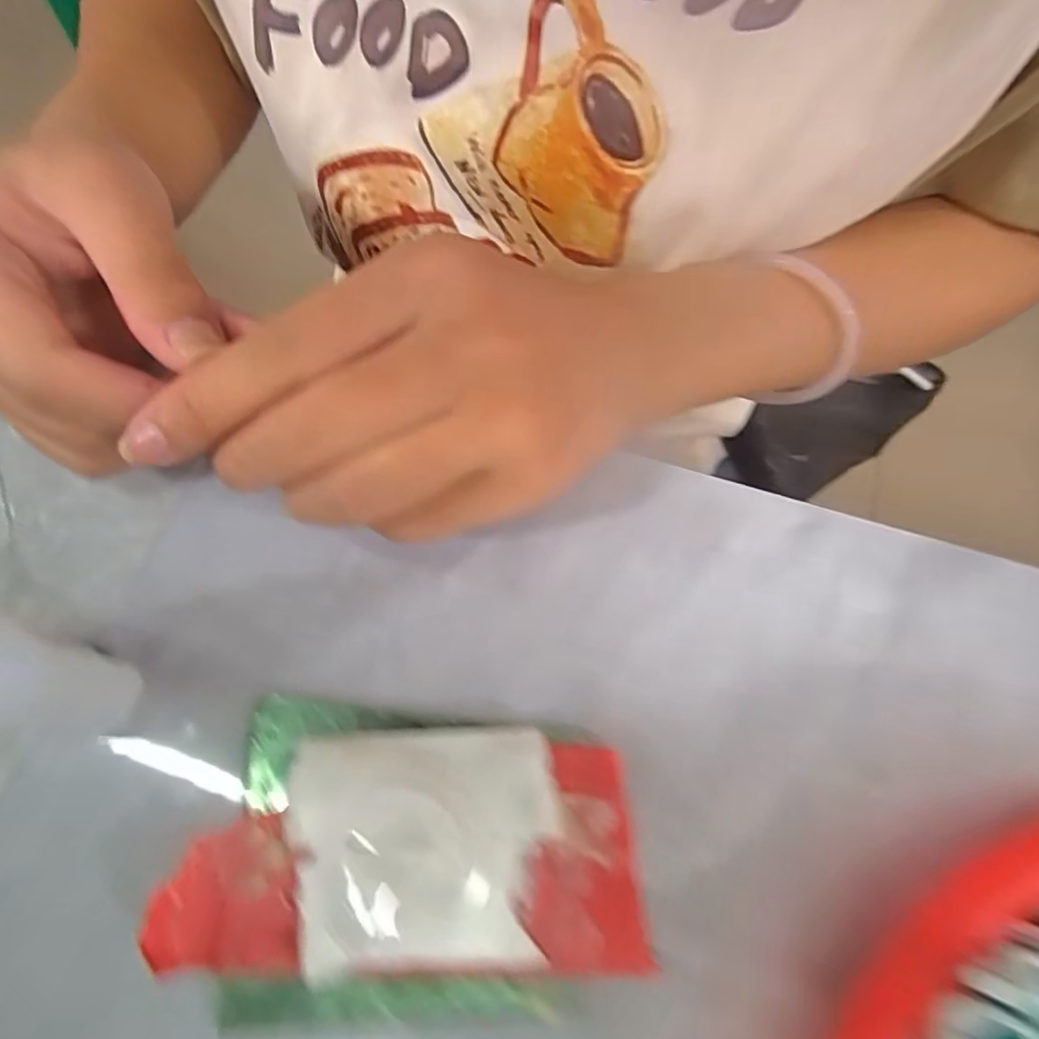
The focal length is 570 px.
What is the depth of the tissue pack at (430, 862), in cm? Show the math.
Edges: (142, 918), (643, 898)
Real span ≈ 11.6 cm
Span in pixels = sqrt((643 - 142)^2 + (918 - 898)^2) = 501 px
Depth = focal length * real span / span in pixels = 570 * 11.6 / 501 = 13.2 cm
